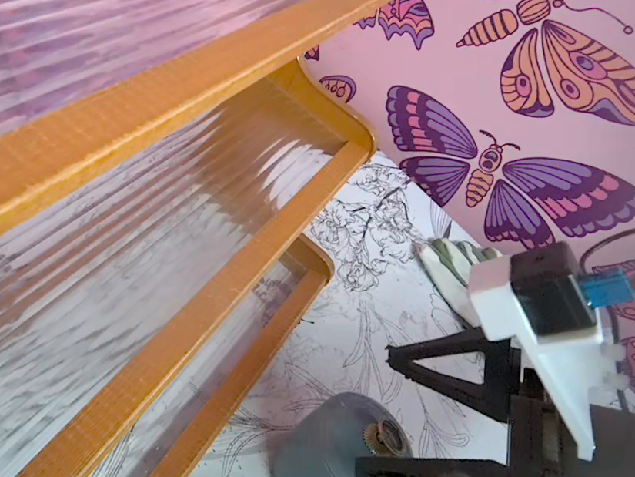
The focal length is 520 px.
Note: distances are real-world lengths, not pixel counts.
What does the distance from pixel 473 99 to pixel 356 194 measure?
216 millimetres

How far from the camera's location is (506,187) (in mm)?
799

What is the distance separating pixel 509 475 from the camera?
0.973 feet

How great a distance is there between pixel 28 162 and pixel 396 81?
29.93 inches

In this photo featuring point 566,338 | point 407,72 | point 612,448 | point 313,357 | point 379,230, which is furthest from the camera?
point 407,72

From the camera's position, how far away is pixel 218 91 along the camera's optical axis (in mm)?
180

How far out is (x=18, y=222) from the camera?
0.117m

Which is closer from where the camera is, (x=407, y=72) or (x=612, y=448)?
(x=612, y=448)

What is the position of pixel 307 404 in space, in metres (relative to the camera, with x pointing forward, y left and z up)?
(0.475, 0.015, -0.136)

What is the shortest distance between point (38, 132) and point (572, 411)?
0.915 ft

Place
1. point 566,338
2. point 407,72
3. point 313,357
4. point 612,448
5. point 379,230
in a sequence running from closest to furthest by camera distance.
point 566,338 < point 612,448 < point 313,357 < point 379,230 < point 407,72

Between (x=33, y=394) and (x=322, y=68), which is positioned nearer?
(x=33, y=394)

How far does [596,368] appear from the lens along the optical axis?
0.297m

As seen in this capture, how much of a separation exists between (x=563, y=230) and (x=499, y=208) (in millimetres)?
79

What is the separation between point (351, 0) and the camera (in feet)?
0.939

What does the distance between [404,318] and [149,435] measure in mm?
319

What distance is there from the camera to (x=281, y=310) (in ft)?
1.683

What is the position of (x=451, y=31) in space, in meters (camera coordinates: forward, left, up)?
(0.763, -0.171, 0.267)

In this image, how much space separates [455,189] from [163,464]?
603mm

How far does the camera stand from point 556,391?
0.971 ft

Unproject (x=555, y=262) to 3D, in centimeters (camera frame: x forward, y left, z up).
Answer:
(28.8, -10.8, -1.0)

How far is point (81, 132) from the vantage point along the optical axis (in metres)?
0.132
